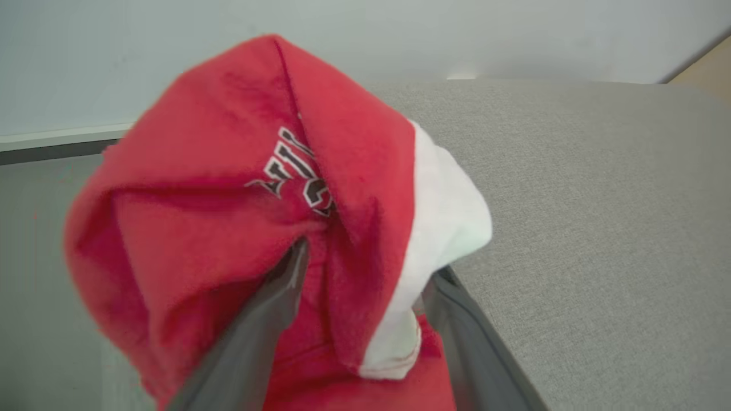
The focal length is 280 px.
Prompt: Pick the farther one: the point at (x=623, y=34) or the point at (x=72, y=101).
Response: The point at (x=623, y=34)

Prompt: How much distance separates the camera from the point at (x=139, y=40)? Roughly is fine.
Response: 37 cm

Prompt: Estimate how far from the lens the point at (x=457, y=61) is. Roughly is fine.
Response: 50 cm

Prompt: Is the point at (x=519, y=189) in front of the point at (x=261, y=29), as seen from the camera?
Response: Yes

